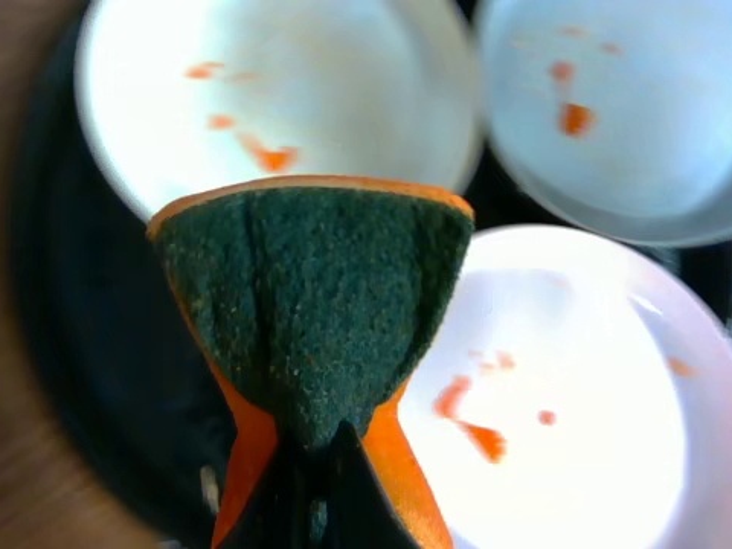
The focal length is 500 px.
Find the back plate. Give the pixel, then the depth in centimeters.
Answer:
(275, 92), 24.8 centimeters

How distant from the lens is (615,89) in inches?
11.10

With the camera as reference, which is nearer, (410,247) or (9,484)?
(410,247)

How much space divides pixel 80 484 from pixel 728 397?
0.996 ft

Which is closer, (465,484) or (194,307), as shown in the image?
(194,307)

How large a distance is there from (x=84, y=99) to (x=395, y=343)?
0.191 meters

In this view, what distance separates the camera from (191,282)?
0.302 ft

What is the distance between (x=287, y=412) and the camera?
87 millimetres

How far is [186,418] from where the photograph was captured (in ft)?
0.716

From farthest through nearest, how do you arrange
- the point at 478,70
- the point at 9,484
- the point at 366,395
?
1. the point at 478,70
2. the point at 9,484
3. the point at 366,395

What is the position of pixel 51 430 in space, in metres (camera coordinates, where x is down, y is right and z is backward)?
(0.069, -0.140, -0.207)

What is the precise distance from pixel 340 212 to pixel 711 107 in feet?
0.937

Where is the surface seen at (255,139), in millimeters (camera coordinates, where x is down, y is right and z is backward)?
(-67, -55, -242)

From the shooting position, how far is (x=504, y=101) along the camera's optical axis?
0.266 meters

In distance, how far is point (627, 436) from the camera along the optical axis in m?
0.252

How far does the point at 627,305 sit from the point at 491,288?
0.241 ft

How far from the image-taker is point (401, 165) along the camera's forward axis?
0.258 m

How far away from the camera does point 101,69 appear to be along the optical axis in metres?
0.211
